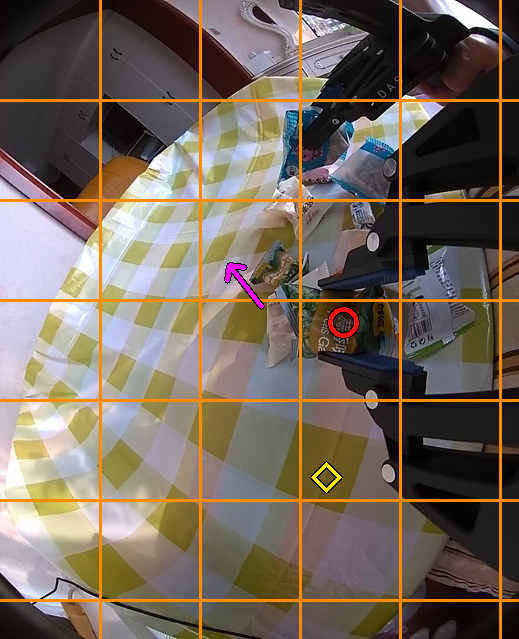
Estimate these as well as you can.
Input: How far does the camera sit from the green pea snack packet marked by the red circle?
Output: about 10.0 cm
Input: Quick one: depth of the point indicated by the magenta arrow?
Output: about 31.6 cm
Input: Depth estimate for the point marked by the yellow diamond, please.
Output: about 13.7 cm
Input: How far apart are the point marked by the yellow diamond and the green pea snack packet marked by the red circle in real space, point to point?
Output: about 11.2 cm
